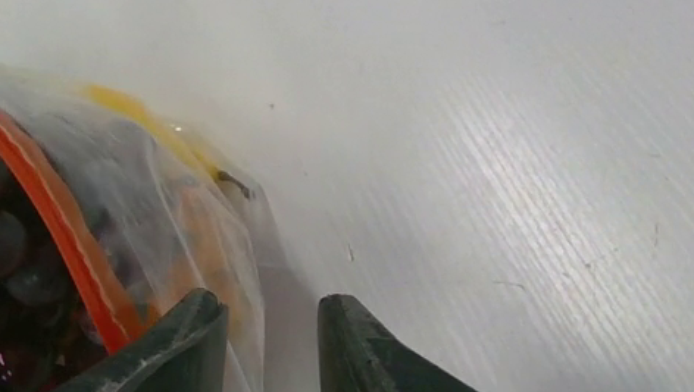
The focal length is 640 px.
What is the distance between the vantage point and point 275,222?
0.307 meters

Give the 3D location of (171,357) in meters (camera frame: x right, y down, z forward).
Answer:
(-0.027, 0.025, 0.093)

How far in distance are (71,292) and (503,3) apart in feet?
0.740

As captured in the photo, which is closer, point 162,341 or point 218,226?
point 162,341

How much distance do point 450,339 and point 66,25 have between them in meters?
0.313

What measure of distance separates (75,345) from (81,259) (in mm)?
75

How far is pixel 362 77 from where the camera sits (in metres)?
0.314

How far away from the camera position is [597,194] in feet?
0.860

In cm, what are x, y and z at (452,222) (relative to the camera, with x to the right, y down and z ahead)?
(4.4, 1.2, 27.8)

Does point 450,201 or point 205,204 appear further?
point 450,201

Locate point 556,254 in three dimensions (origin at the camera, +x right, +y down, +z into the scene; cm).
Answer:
(8.2, 2.4, 26.0)

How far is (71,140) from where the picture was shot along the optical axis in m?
0.150

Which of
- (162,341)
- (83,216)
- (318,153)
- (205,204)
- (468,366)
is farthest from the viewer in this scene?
(318,153)

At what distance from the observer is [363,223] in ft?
0.959

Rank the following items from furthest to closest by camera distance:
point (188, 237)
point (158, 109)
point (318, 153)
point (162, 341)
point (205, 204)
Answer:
point (158, 109)
point (318, 153)
point (205, 204)
point (188, 237)
point (162, 341)

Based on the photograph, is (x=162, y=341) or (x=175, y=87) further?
(x=175, y=87)

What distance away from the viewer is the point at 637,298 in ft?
0.809

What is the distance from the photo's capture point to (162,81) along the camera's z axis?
0.358 meters

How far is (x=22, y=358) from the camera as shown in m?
0.164

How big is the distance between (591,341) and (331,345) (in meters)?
0.167

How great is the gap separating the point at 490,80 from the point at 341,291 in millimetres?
115

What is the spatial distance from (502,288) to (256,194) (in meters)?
0.126

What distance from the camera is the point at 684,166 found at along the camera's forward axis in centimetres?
25.4
